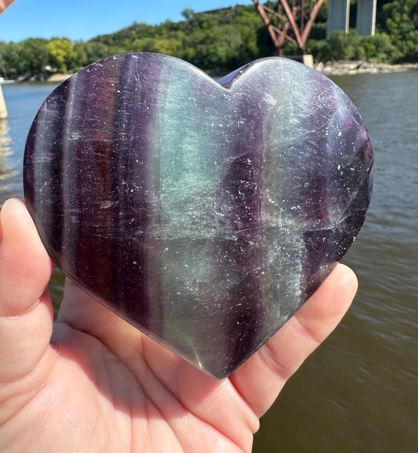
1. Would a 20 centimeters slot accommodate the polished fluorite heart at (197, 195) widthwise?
yes
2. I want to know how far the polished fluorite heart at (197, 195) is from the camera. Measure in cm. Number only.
19.3
